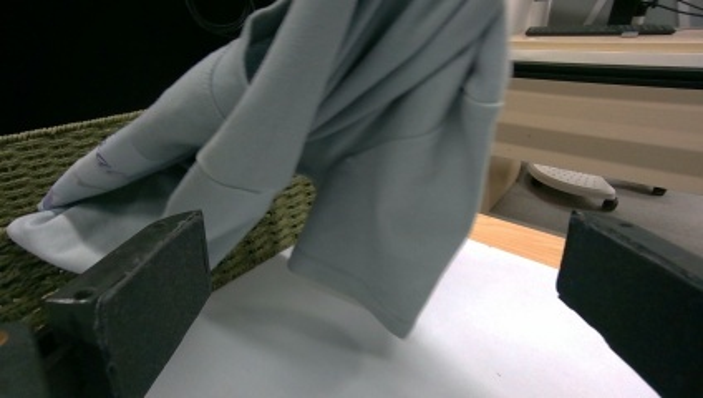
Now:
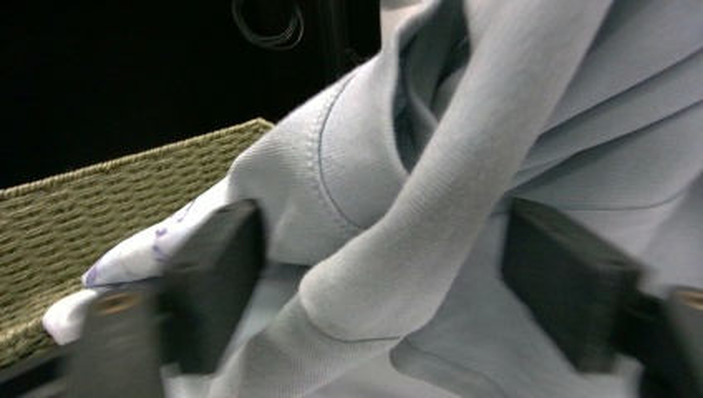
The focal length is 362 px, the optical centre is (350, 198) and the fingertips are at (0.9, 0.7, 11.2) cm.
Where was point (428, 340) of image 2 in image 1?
[314, 247]
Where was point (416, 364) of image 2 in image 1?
[306, 266]
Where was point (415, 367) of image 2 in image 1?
[305, 269]
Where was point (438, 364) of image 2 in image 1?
[322, 266]
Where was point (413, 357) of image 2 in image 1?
[304, 261]
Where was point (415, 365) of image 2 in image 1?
[305, 267]
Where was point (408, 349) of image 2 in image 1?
[301, 256]
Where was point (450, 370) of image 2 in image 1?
[331, 272]
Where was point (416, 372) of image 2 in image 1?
[306, 272]
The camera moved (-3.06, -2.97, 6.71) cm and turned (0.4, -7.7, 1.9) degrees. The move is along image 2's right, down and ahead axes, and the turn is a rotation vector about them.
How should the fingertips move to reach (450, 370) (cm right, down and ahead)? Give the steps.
Match in image 1: (331, 272)
Lens distortion: small
With the camera's turn undone = (331, 272) rotated by (-0.4, 7.7, -1.9) degrees = (382, 275)
Shift in y = 275 - 370 = -95 px
Pixels from centre = 275 - 198 = 77 px
Depth = (focal length * move down - pixels from centre * move ahead) / shift = (362 * (-2.97) - 77 * 6.71) / (-95) = (-1075.14 - 516.67) / (-95) = -1591.81 / (-95) = 16.8 cm
Right of the camera = (x - centre x) * depth / focal length = (450 - 350) * 16.8 / 362 = 4.6 cm
Down from the camera = (y - centre y) * depth / focal length = (370 - 198) * 16.8 / 362 = 8.0 cm
Offset = (right, down, depth) - fingertips = (4.6, 8.0, 16.8) - (0.9, 0.7, 11.2) = (3.7, 7.3, 5.6) cm
Would closing now pinch that exact spot? no
